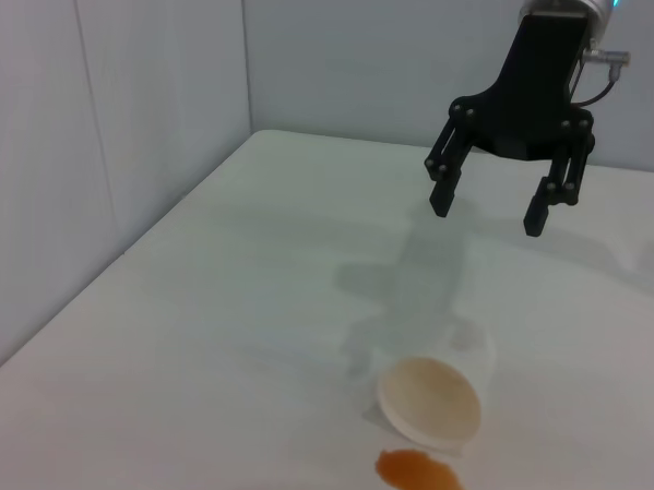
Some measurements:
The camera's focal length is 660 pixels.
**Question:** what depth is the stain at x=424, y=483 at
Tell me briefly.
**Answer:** Around 17.3in.

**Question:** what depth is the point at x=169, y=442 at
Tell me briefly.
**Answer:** Around 18.2in.

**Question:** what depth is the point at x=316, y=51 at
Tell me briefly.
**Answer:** Around 36.1in.

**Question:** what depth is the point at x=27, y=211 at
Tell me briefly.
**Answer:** Around 20.9in.

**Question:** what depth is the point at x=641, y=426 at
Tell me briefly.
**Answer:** Around 19.4in.

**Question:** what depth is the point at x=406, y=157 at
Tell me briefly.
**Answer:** Around 36.1in.

